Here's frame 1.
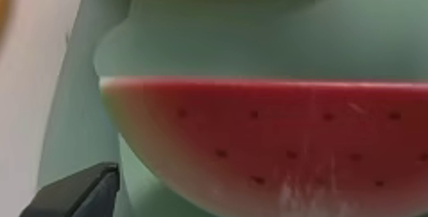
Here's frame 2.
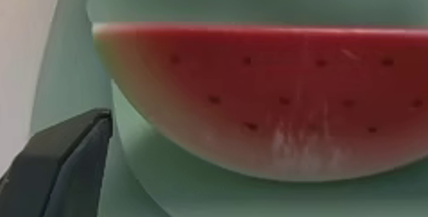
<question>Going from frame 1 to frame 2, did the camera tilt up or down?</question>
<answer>down</answer>
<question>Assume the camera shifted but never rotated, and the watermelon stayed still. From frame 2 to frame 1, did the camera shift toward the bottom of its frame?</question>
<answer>no</answer>
